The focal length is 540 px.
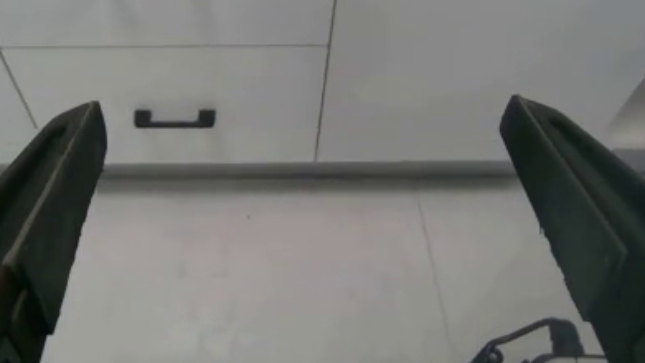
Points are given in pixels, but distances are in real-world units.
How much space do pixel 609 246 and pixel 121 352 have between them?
698 millimetres

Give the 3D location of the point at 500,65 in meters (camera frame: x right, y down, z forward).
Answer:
(0.205, -0.137, 0.649)

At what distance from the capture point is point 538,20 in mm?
599

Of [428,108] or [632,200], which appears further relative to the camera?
[428,108]

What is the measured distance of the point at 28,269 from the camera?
0.08 m

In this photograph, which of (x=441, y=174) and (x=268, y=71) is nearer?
(x=268, y=71)

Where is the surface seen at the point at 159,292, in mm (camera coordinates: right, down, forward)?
(-227, 153, 733)

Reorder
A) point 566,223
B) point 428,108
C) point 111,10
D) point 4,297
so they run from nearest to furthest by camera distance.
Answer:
point 4,297
point 566,223
point 111,10
point 428,108

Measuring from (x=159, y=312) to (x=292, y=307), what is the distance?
179mm

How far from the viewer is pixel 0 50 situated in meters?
0.55

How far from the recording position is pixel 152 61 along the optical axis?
58.3 centimetres

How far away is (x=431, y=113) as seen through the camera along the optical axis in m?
0.70

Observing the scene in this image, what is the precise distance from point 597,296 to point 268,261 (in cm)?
69.5

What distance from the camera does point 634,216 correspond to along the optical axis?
9.6cm

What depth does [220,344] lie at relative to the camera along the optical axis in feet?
2.32

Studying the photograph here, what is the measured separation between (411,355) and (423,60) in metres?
0.38

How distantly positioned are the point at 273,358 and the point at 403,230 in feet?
0.89

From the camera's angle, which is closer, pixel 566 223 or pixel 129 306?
pixel 566 223

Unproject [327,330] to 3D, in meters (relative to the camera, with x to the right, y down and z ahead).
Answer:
(0.002, 0.196, 0.733)

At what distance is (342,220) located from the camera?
0.83 metres

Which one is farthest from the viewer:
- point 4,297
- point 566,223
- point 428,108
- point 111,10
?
point 428,108

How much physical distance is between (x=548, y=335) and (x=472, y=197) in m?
0.22

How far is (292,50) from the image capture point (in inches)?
23.34
